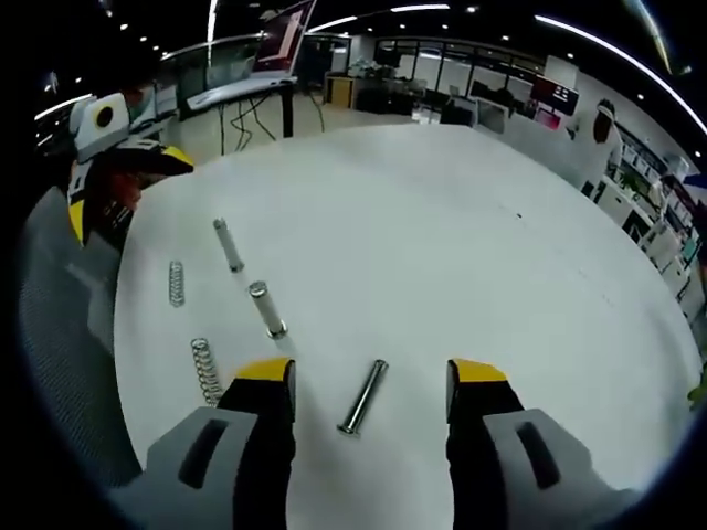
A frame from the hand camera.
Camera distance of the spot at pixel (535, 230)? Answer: I'd say 32.5 cm.
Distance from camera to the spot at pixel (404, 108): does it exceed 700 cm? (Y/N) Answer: N
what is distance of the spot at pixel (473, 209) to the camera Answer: It's roughly 33.8 cm from the lens.
